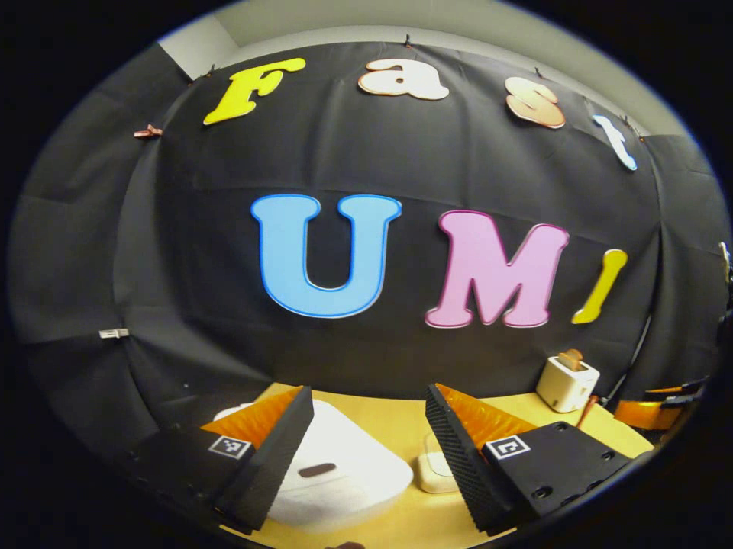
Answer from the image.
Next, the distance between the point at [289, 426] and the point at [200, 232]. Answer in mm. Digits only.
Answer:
637
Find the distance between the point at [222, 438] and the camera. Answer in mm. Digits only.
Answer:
61
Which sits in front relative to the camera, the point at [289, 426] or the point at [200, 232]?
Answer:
point at [289, 426]
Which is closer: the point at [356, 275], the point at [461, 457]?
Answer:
point at [461, 457]
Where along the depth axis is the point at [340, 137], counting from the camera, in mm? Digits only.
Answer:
475
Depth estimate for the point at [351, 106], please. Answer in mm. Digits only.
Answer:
457
